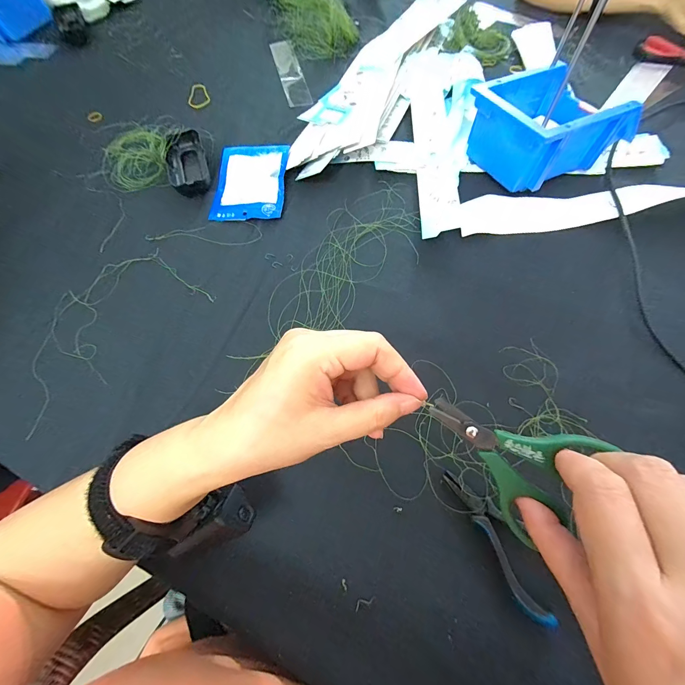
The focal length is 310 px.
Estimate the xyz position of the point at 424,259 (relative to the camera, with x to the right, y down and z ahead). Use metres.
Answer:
(0.100, -0.101, 0.372)

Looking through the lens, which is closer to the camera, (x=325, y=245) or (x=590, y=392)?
(x=590, y=392)

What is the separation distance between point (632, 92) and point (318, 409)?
0.696 meters

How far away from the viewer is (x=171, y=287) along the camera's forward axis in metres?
0.366

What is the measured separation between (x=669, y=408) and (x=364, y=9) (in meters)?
0.829

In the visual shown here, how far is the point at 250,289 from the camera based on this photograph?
1.193 feet

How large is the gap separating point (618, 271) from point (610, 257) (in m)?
0.020

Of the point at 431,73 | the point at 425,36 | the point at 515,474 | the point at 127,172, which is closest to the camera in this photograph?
the point at 515,474

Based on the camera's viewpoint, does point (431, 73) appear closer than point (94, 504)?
No

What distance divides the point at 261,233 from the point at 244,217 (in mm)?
35

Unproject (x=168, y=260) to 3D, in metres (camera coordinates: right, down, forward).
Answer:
(-0.214, -0.101, 0.377)

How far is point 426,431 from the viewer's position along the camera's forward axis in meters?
0.293

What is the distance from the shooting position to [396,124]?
1.497ft

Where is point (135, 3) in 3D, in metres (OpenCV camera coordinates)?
(-0.416, -0.680, 0.612)

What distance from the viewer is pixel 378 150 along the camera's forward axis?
0.437 metres

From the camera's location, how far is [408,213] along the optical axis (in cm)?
39.4

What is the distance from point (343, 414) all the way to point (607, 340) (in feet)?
1.064

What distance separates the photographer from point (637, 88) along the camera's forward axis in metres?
0.477

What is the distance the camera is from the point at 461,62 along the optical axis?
463 mm

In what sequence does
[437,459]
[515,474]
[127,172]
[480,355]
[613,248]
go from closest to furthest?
[515,474], [437,459], [480,355], [613,248], [127,172]

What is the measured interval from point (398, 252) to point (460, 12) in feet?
1.624

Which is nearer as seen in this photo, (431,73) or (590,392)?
(590,392)

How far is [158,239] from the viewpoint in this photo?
39.9 centimetres
